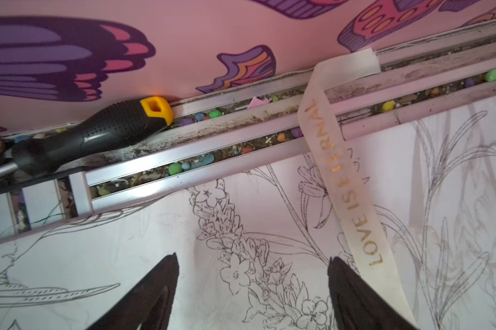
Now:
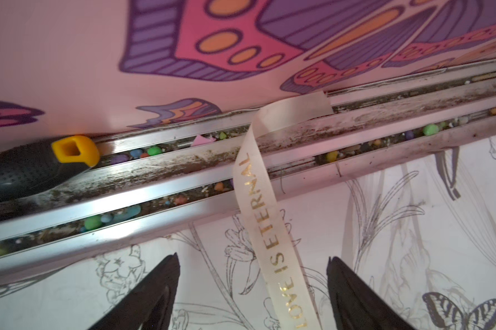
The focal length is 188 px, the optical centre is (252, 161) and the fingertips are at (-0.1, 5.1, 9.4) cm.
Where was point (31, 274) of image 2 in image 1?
[137, 202]
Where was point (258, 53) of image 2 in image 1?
out of view
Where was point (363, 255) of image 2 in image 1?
[434, 196]
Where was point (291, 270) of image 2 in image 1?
[363, 207]
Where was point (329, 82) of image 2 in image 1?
[382, 33]
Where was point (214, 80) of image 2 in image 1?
[291, 16]
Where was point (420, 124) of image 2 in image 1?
[481, 70]
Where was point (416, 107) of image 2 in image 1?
[470, 60]
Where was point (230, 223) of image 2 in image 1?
[301, 160]
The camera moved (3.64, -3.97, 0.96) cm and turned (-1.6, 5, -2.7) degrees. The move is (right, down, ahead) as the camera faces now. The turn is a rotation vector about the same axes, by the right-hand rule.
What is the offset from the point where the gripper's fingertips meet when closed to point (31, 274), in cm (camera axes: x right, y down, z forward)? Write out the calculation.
In image 1: (137, 202)
Lens distortion: small
With the camera's turn undone = (137, 202) rotated by (1.6, -5, 2.7) degrees = (112, 193)
Shift in x = 112 - 31 = 81 px
Pixels from centre = 112 - 252 = -140 px
Depth = (focal length · move right - pixels from centre · move ahead) / shift = (188 · 3.64 - (-140) · 0.96) / 81 = (684.32 - (-134.4)) / 81 = 818.72 / 81 = 10.1 cm
Right of the camera ≈ -11.9 cm
Down from the camera ≈ 5.8 cm
From the fingertips = (right, down, depth) - fingertips = (-11.9, 5.8, 10.1) - (-0.1, 5.1, 9.4) = (-11.8, 0.7, 0.7) cm
Between the fingers? no
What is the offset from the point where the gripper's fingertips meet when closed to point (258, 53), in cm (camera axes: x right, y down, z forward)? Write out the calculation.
In image 1: out of view, so can't triangulate
Depth ≈ 8.1 cm
Right of the camera ≈ 0.3 cm
Down from the camera ≈ -4.3 cm
From the fingertips = (right, down, depth) - fingertips = (0.3, -4.3, 8.1) - (-0.1, 5.1, 9.4) = (0.4, -9.4, -1.3) cm
Between the fingers? no
